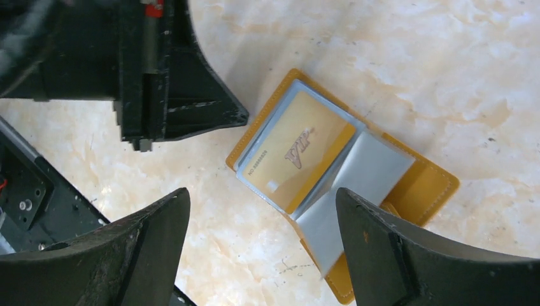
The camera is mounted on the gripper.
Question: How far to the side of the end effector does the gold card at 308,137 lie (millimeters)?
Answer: Right by 34 mm.

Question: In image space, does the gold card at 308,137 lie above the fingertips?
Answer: Yes.

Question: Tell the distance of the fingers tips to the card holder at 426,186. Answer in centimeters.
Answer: 12.8 cm.

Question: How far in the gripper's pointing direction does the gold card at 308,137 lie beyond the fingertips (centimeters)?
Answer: 6.9 cm.

